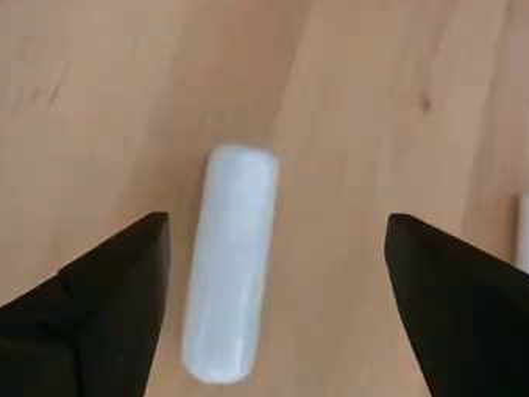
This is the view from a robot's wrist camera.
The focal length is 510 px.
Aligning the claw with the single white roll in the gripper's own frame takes 0 inches to the left and 2 inches down.
